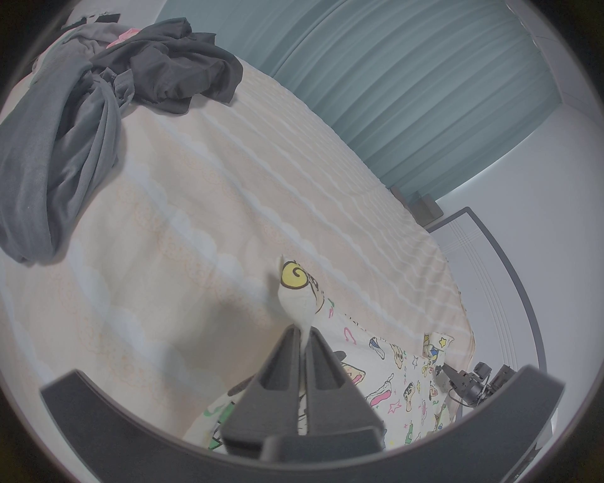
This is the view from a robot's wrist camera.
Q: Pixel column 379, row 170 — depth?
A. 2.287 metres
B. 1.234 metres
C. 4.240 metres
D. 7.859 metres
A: B. 1.234 metres
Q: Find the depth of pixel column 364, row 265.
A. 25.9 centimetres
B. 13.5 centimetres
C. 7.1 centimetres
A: A. 25.9 centimetres
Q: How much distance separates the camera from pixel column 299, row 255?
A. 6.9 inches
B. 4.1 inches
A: A. 6.9 inches
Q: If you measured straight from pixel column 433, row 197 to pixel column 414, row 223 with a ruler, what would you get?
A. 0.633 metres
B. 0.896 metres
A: B. 0.896 metres
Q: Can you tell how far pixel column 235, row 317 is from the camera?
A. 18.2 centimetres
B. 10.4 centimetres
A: B. 10.4 centimetres
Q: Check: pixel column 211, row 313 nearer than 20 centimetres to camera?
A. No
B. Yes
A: B. Yes
